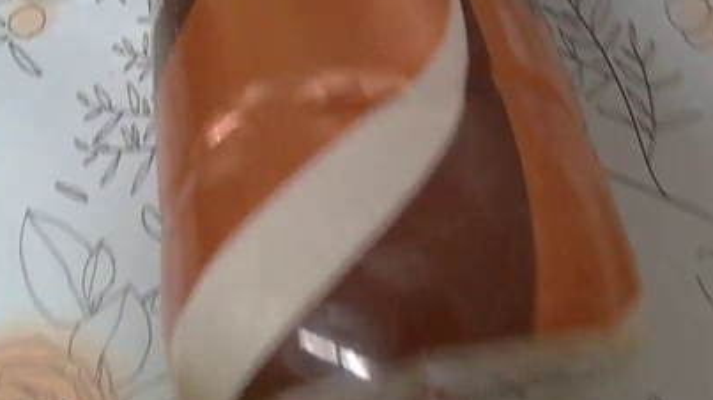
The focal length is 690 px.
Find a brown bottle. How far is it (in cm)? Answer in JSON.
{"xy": [395, 248], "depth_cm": 6.6}
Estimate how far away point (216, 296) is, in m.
0.07
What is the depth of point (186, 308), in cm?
7.3
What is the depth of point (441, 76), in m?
0.07
